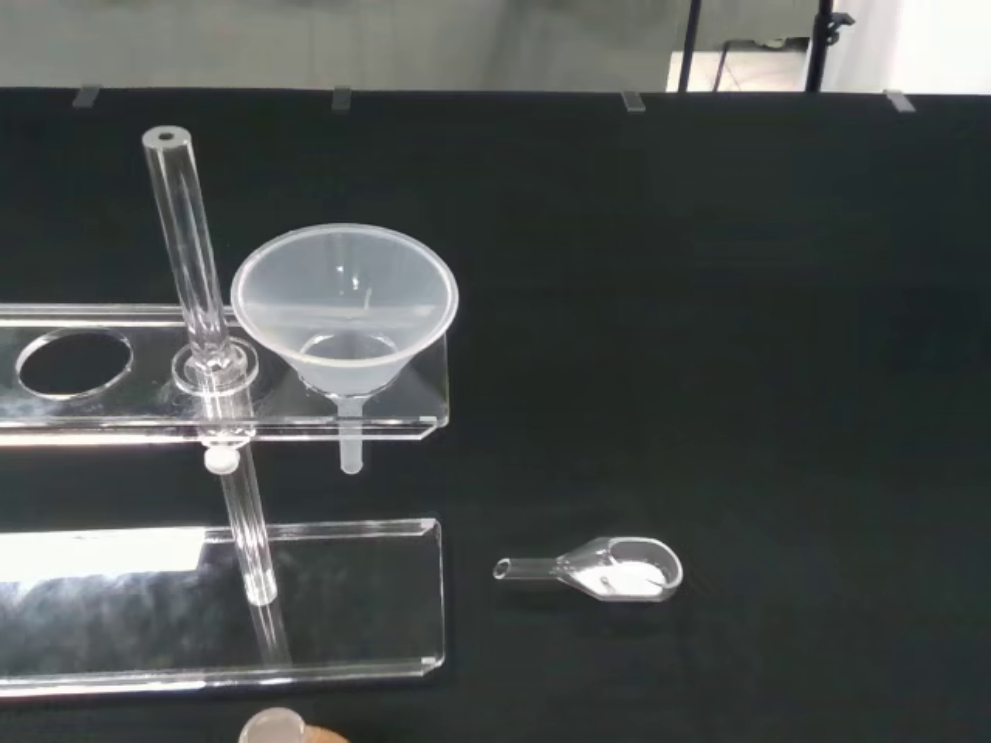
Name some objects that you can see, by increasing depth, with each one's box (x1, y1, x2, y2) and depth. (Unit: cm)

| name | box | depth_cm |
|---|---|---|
| translucent plastic funnel | [231, 224, 458, 472] | 40.9 |
| clear acrylic funnel stand | [0, 127, 457, 697] | 51.4 |
| clear glass scoop | [494, 537, 683, 602] | 53.6 |
| black tripod stand | [805, 0, 855, 93] | 119.4 |

